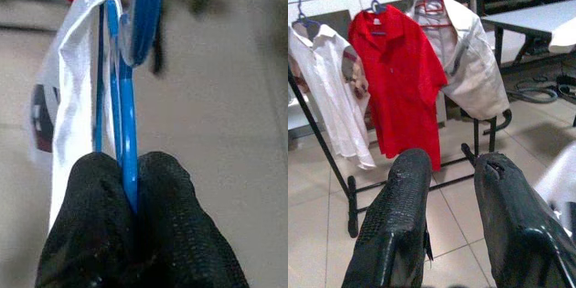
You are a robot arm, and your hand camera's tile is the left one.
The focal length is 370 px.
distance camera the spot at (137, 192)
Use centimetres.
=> Its depth is about 7.8 cm.
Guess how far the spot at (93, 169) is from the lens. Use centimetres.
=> 7.9 cm from the camera.
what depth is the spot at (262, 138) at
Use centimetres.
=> Close to 93.2 cm.
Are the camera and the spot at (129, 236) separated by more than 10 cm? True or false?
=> false
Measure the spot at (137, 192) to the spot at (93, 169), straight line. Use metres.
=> My estimate is 0.011 m.
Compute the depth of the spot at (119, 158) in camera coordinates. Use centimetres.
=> Approximately 8.9 cm.
